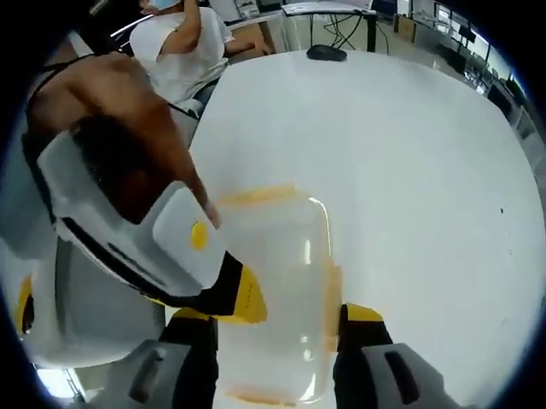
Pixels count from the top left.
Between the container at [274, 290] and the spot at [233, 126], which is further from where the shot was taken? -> The spot at [233, 126]
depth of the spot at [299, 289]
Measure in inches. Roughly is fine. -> Approximately 7 inches
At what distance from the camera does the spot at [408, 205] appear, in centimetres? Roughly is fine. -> Approximately 18 centimetres
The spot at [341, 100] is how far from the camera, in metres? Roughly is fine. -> Approximately 0.24 metres
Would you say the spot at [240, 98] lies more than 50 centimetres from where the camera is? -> No
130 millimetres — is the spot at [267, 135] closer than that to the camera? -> No
